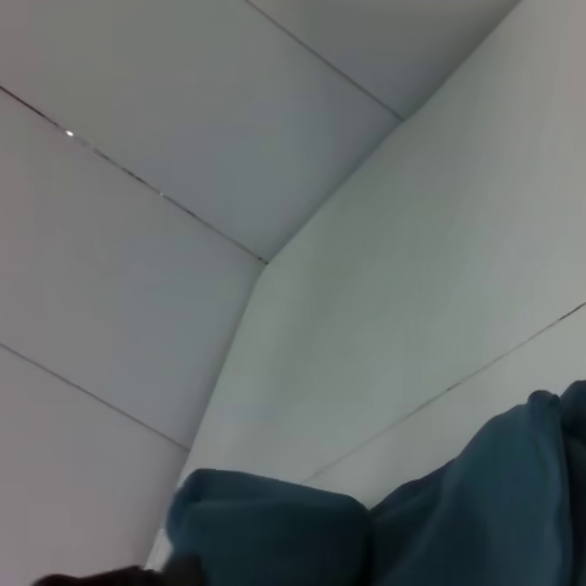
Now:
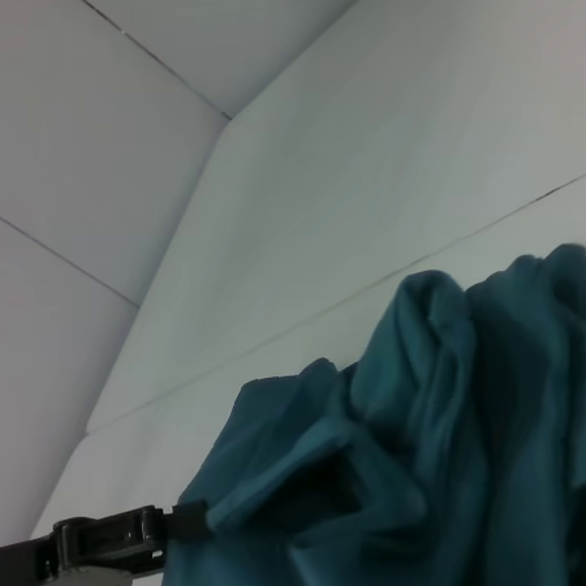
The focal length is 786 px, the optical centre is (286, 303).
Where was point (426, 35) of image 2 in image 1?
[442, 174]
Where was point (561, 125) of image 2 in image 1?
[575, 248]
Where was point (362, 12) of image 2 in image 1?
[382, 156]
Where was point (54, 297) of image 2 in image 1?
[105, 448]
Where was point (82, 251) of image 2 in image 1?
[132, 400]
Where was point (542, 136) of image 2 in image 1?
[558, 259]
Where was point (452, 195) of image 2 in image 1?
[479, 321]
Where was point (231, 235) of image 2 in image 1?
[273, 373]
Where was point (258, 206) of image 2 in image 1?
[297, 343]
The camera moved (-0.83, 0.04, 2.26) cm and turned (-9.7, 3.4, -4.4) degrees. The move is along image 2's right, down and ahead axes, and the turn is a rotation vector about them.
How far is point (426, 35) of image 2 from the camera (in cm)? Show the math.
Match in image 1: (442, 174)
Lens distortion: small
With the camera's turn undone = (442, 174) rotated by (9.7, -3.4, 4.4) degrees = (414, 46)
Parallax in x = 414 - 426 = -12 px
Pixels from centre = 414 - 286 = 128 px
Depth = (focal length * move right - pixels from centre * move ahead) / parallax = (786 * (-0.83) - 128 * 2.26) / (-12) = (-652.38 - 289.28) / (-12) = -941.66 / (-12) = 78.5 cm
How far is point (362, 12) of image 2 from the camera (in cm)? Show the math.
Match in image 1: (382, 156)
Lens distortion: small
With the camera's turn undone = (382, 156) rotated by (9.7, -3.4, 4.4) degrees = (355, 20)
Parallax in y = 20 - 12 = 8 px, too small to triangulate
Depth by eye ≈ 101.6 cm
